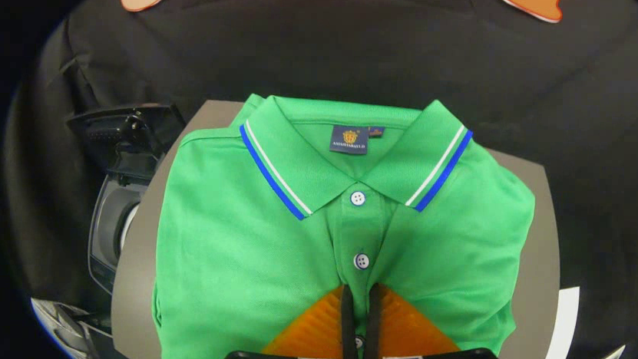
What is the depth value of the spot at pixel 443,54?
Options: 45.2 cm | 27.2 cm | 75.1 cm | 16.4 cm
45.2 cm
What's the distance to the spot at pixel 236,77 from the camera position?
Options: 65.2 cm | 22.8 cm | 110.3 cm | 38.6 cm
65.2 cm
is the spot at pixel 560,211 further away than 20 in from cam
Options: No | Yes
Yes
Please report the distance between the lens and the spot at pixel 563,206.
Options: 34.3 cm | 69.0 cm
69.0 cm
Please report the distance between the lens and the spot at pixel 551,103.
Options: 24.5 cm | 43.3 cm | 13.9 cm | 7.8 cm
43.3 cm
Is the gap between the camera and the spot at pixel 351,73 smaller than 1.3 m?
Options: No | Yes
Yes
